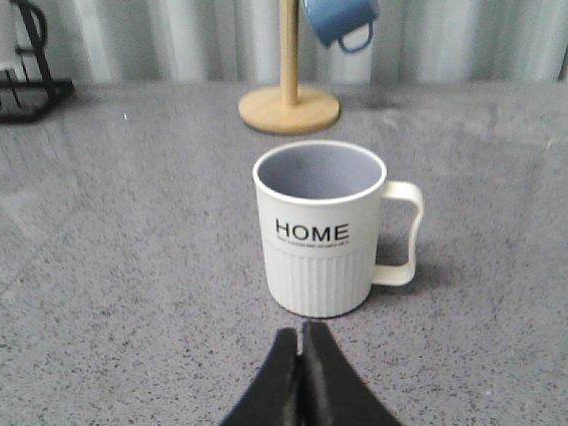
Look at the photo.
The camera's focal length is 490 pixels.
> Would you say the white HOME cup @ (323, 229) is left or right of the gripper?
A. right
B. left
A
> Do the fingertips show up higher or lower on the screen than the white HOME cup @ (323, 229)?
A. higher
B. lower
B
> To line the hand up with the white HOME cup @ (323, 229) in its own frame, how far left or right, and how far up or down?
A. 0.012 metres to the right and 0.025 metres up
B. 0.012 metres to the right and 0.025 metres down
B
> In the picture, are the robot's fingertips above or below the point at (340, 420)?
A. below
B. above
B
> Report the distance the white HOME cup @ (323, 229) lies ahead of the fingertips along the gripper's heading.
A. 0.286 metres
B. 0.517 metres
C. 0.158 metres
C
